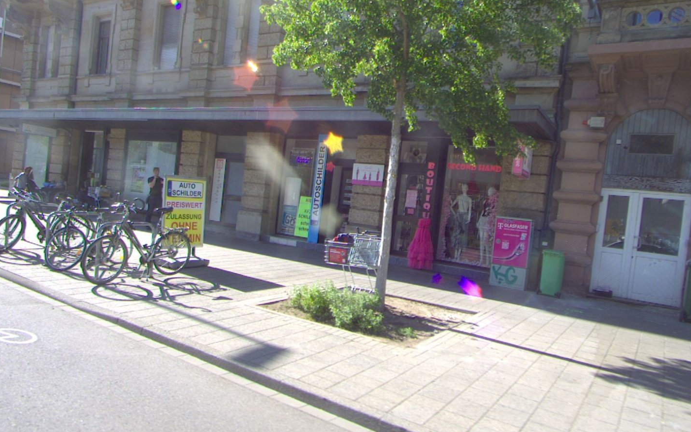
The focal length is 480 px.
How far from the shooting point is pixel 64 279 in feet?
24.1

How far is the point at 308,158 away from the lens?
14.1 m

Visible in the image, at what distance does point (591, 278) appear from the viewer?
30.7 feet

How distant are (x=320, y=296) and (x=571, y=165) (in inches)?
240

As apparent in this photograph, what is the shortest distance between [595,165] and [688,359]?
4529mm

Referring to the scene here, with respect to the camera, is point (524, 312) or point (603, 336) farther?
point (524, 312)

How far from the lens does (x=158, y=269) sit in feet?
25.5

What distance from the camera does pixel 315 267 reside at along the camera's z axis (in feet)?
34.0

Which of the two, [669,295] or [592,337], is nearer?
[592,337]

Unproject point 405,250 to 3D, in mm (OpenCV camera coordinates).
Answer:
(1766, 983, 13873)

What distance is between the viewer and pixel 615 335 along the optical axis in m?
6.47

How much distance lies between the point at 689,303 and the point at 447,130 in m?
5.08

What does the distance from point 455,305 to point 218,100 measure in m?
11.2

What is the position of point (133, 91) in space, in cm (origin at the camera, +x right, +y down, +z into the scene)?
(-775, -437, 1836)

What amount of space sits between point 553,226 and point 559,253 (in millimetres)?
704

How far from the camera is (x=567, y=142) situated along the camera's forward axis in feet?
31.8

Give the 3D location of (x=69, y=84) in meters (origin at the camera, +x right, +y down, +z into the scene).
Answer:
(-11.21, -5.16, 20.57)

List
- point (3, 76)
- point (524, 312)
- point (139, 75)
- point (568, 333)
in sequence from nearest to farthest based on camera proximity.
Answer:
point (568, 333) < point (524, 312) < point (139, 75) < point (3, 76)

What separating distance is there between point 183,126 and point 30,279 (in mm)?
8597

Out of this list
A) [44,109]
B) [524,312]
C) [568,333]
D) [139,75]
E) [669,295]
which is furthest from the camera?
[44,109]

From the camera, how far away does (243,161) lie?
1561cm

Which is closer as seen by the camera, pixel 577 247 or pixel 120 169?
pixel 577 247

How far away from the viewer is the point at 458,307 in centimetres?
753
